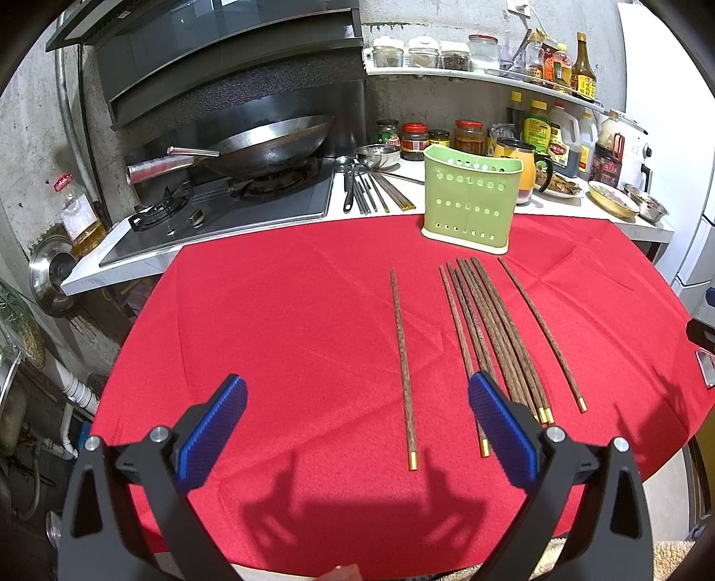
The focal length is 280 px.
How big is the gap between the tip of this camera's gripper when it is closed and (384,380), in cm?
13.1

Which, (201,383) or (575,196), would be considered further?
(575,196)

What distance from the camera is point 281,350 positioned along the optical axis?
288 millimetres

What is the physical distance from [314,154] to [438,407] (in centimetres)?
80.7

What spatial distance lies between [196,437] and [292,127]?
80.7 centimetres

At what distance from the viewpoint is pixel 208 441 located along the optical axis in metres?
0.071

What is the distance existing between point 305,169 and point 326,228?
27.6 cm

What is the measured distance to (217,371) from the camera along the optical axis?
27.3cm

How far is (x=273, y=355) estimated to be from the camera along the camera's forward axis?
0.932ft

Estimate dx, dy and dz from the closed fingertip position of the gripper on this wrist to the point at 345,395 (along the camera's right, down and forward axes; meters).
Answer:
(-0.010, 0.052, 0.114)

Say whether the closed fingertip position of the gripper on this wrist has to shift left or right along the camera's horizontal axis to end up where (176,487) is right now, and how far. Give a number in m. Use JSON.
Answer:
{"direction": "left", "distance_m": 0.044}

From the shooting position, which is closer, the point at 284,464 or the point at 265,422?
the point at 284,464

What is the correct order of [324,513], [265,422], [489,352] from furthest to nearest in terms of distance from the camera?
[489,352] > [265,422] > [324,513]

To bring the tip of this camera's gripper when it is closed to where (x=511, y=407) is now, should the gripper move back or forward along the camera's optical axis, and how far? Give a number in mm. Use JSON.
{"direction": "back", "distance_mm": 53}

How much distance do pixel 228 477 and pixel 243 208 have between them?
1.794ft

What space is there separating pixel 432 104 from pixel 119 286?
45.06 inches

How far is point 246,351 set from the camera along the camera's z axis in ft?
0.955

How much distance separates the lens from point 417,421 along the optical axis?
0.220 meters

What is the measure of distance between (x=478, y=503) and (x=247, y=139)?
2.928ft

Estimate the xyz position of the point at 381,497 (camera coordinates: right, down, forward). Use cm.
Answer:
(2.0, 15.3, 17.5)

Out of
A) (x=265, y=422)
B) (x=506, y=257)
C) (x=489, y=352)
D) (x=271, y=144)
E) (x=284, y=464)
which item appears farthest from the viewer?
(x=271, y=144)

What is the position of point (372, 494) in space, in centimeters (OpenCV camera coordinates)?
(1.3, 15.2, 17.8)

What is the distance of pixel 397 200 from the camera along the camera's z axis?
525 mm

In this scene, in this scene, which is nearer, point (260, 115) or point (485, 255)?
point (485, 255)

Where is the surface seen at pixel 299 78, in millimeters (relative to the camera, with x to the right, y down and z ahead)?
(-165, -644, 591)

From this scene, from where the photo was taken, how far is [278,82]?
594 millimetres

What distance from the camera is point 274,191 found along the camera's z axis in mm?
604
